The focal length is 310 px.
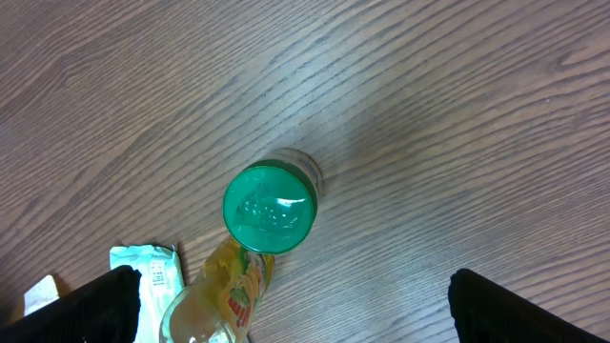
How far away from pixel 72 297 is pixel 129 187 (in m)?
0.276

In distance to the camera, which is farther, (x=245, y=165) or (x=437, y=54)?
(x=245, y=165)

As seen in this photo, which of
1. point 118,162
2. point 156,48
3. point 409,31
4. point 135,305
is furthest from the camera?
point 118,162

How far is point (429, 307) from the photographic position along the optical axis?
0.302 meters

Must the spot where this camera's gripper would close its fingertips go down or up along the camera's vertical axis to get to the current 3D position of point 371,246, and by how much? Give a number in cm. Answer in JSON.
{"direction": "down", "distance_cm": 3.9}

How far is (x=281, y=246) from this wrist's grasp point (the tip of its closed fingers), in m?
0.125

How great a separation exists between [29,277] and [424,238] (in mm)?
442

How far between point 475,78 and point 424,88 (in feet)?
0.134

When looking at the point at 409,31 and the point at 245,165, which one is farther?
the point at 245,165

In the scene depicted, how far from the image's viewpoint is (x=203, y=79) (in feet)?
0.933

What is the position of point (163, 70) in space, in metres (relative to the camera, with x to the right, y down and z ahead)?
(-0.130, -0.092, 0.287)

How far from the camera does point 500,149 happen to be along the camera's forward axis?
0.265 m

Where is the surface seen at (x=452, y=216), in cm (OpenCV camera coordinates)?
(13.7, 4.3, 28.1)

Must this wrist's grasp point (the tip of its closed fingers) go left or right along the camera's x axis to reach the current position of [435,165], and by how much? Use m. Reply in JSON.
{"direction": "right", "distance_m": 0.118}

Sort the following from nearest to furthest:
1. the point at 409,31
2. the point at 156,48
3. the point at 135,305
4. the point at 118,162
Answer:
1. the point at 135,305
2. the point at 409,31
3. the point at 156,48
4. the point at 118,162

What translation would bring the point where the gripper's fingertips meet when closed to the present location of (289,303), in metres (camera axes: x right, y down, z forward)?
(-0.013, 0.104, 0.226)

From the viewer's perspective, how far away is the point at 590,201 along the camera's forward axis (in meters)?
0.264

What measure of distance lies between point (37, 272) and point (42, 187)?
107 millimetres

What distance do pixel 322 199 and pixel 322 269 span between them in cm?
7.2

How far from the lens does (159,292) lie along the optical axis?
309 millimetres

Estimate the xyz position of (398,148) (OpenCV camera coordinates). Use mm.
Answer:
(86, -19, 275)

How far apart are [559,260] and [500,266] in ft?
0.163

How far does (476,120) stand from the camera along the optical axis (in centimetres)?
26.3

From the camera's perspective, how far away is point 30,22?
294 millimetres

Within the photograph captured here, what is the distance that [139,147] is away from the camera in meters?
0.306

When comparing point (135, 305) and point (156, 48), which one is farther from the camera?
point (156, 48)

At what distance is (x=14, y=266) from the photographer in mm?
356
